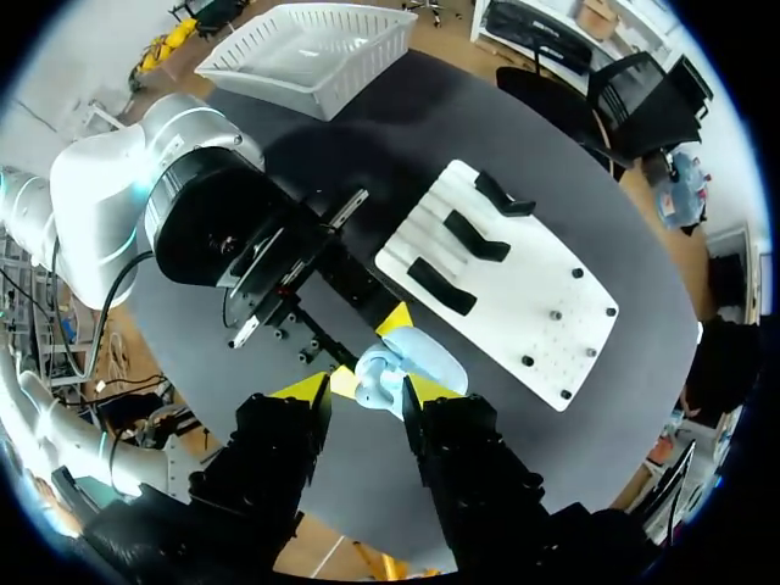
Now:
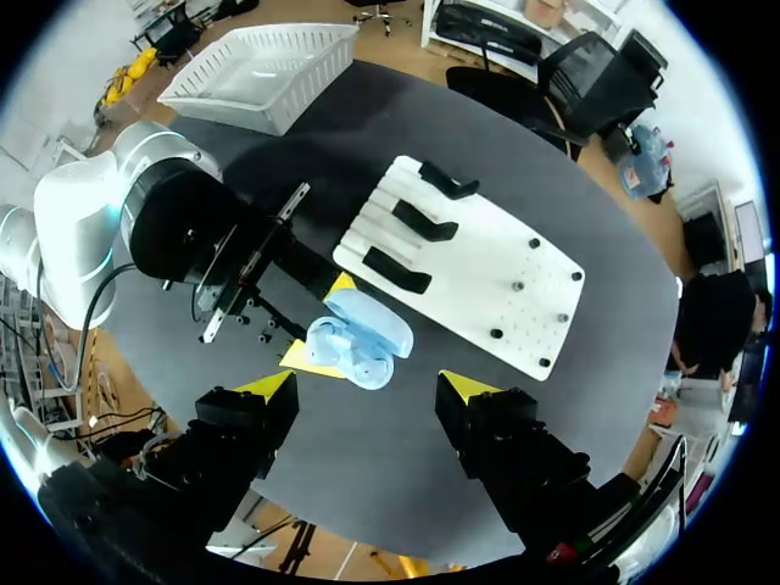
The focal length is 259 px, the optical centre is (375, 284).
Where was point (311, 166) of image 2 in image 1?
[358, 158]
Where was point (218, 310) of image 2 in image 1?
[253, 318]
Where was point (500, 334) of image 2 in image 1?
[530, 362]
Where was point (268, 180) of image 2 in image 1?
[311, 168]
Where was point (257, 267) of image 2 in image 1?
[300, 276]
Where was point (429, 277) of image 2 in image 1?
[474, 298]
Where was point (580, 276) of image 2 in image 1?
[614, 312]
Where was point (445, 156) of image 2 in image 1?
[497, 165]
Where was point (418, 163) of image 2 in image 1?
[474, 172]
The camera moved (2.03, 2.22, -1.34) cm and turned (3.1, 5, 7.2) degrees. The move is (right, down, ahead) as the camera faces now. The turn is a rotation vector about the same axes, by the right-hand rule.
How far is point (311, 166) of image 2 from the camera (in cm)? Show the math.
In image 1: (358, 158)
Lens distortion: too large to triangulate
Estimated depth: about 30.5 cm
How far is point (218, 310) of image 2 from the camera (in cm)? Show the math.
In image 1: (253, 318)
Lens distortion: too large to triangulate
Estimated depth: about 15.5 cm
